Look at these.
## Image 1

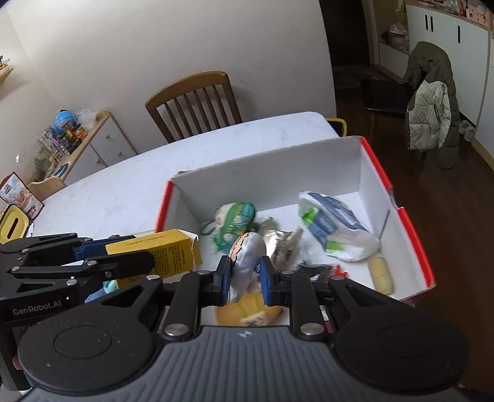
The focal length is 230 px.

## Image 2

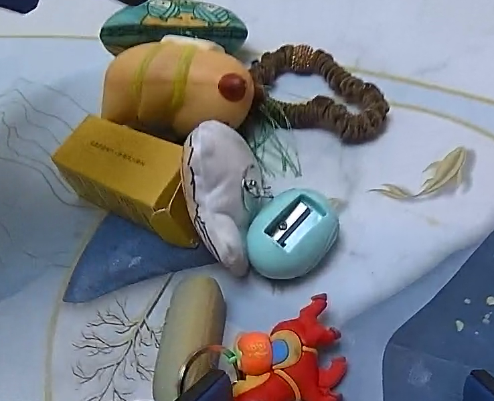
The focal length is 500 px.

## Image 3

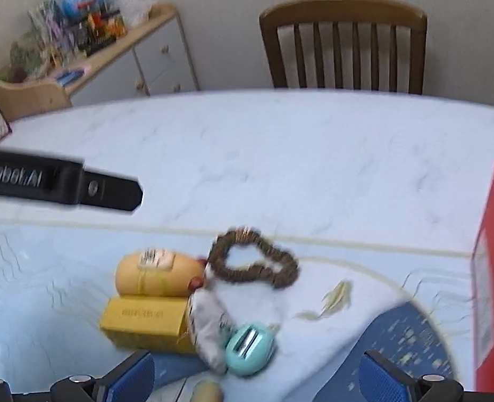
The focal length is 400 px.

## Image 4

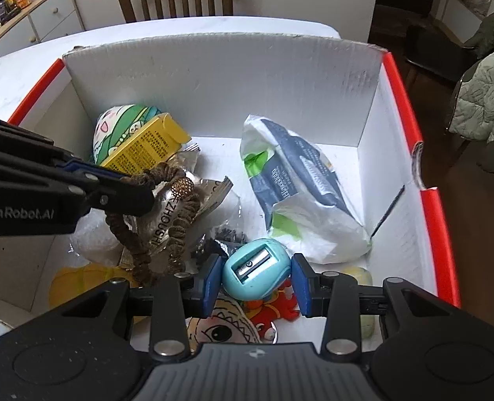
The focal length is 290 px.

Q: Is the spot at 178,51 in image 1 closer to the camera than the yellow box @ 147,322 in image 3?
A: no
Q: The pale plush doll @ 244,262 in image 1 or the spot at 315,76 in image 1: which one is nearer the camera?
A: the pale plush doll @ 244,262 in image 1
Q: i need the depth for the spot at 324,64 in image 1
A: 40.1 inches
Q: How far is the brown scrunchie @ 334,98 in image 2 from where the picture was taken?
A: 10.1 inches
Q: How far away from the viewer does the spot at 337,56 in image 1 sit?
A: 86.5 inches
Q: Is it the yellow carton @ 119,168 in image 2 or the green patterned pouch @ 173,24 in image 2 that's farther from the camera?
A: the green patterned pouch
